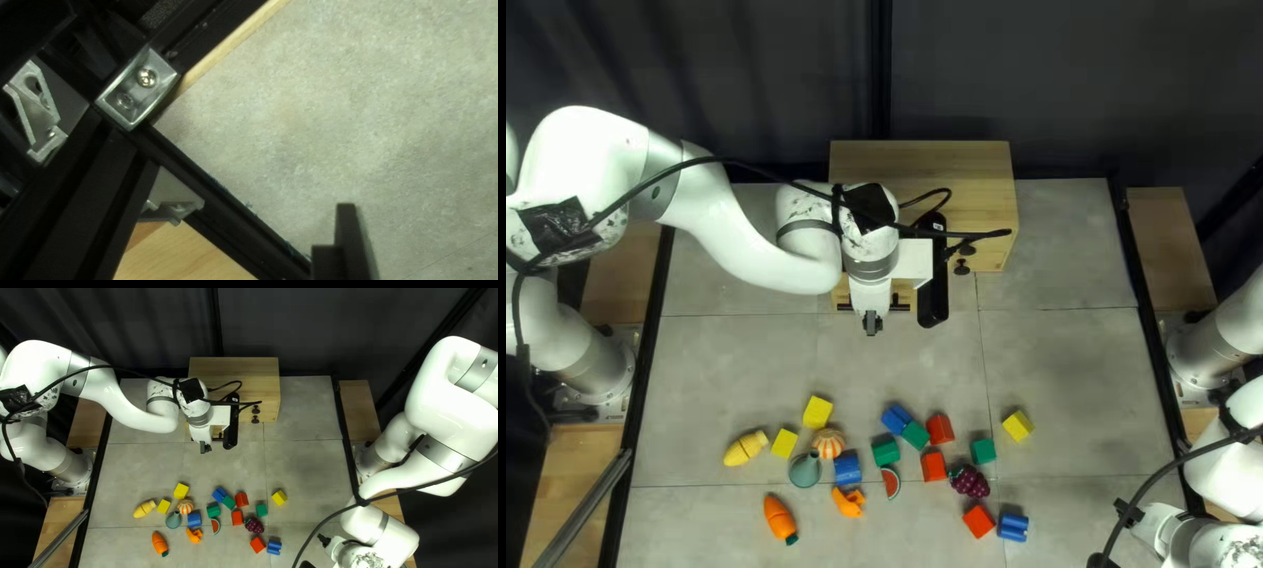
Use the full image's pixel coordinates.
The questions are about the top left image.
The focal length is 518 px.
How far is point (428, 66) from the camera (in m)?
0.230
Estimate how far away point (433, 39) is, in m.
0.222
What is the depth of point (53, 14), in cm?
31.2
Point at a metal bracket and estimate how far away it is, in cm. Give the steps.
Position in the image: (137, 86)
Endpoints: (112, 118), (164, 59)
Apparent size = sqrt((164 - 112)**2 + (118 - 59)**2) = 79 px
Physical size ~ 3.5 cm
Distance = focal length * physical size / apparent size = 518 * 3.5 / 79 = 22.9 cm
